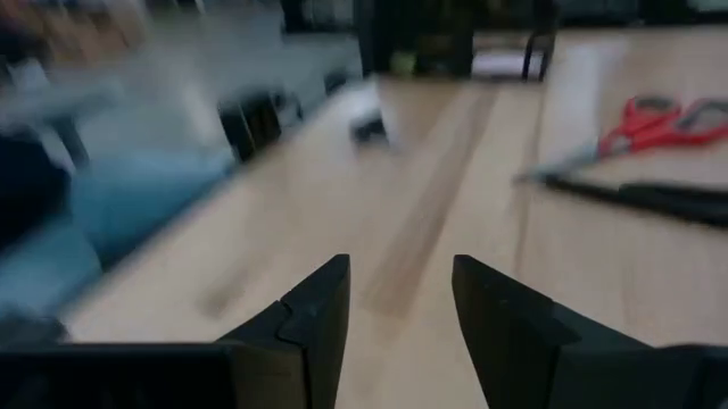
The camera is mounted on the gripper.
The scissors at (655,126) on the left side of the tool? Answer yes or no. No.
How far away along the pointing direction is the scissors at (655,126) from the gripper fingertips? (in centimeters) 19.4
